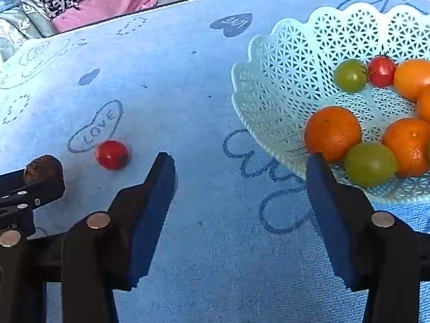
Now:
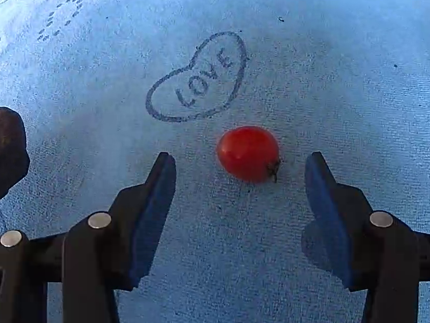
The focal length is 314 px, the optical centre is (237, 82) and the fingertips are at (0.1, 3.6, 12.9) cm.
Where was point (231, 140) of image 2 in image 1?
[106, 154]
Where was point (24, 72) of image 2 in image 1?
out of view
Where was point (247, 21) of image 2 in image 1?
[125, 91]
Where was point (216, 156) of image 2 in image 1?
[100, 163]
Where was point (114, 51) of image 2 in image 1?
[50, 123]
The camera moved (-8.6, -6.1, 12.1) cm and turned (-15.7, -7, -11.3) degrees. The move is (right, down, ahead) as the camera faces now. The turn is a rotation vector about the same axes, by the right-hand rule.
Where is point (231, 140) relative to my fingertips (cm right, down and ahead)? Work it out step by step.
Same point in image 1: (106, 154)
Lens distortion: large, but it has little effect on this depth
With the camera's turn undone = (106, 154) rotated by (15.7, 7, 11.3) degrees = (148, 44)
Shift in y = 44 - 140 = -96 px
Pixels from centre = 44 - 82 = -38 px
Depth = (focal length × move down - pixels from centre × move ahead) / shift = (314 × (-6.1) - (-38) × 12.1) / (-96) = (-1915.4 - (-459.8)) / (-96) = -1455.6 / (-96) = 15.2 cm
Right of the camera = (x - centre x) × depth / focal length = (231 - 237) × 15.2 / 314 = -0.3 cm
Down from the camera = (y - centre y) × depth / focal length = (140 - 82) × 15.2 / 314 = 2.8 cm
From the fingertips = (right, down, depth) - fingertips = (-0.3, 2.8, 15.2) - (0.1, 3.6, 12.9) = (-0.4, -0.8, 2.3) cm
Would the fingertips close on that exact spot? no
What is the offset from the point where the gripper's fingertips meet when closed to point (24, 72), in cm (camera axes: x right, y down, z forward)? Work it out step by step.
Same point in image 1: out of view, so can't triangulate
Depth ≈ 23.3 cm
Right of the camera ≈ -19.0 cm
Down from the camera ≈ -0.9 cm
From the fingertips = (right, down, depth) - fingertips = (-19.0, -0.9, 23.3) - (0.1, 3.6, 12.9) = (-19.1, -4.5, 10.4) cm
Would the fingertips close on that exact spot? no
